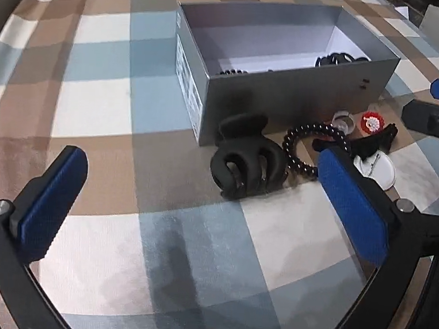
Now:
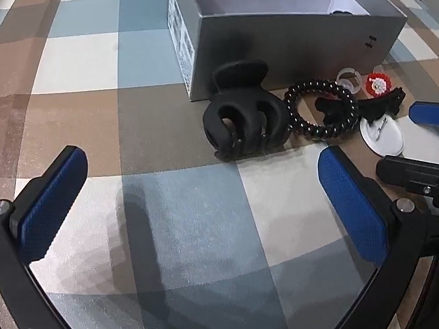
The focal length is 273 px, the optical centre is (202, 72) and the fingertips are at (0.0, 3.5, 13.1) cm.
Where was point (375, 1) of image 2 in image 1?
[371, 43]
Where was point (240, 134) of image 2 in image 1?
[243, 178]
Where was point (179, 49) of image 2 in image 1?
[188, 98]
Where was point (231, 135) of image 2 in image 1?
[234, 179]
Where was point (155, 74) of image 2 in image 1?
[166, 120]
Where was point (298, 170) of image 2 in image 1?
[295, 206]
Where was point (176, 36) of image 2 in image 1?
[184, 85]
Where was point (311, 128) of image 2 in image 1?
[307, 168]
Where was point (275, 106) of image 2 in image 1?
[274, 153]
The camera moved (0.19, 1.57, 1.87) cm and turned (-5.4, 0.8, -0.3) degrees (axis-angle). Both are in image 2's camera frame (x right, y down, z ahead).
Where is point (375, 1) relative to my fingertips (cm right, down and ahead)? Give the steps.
In image 1: (371, 43)
Lens distortion: too large to triangulate
Estimated depth: about 21.1 cm
Right of the camera: about 16.0 cm
Down from the camera: about -6.6 cm
Offset = (right, down, depth) - fingertips = (16.0, -6.6, 21.1) - (0.0, 3.5, 13.1) = (16.0, -10.1, 8.0) cm
Is that point where the fingertips would close? no
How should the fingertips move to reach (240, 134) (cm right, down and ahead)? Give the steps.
In image 1: (243, 178)
Lens distortion: too large to triangulate
Estimated depth: about 14.0 cm
Right of the camera = (x - centre x) * depth / focal length = (240 - 202) * 14.0 / 273 = 1.9 cm
Down from the camera = (y - centre y) * depth / focal length = (134 - 72) * 14.0 / 273 = 3.2 cm
Offset = (right, down, depth) - fingertips = (1.9, 3.2, 14.0) - (0.0, 3.5, 13.1) = (1.9, -0.3, 0.9) cm
Is that point where the fingertips would close? maybe
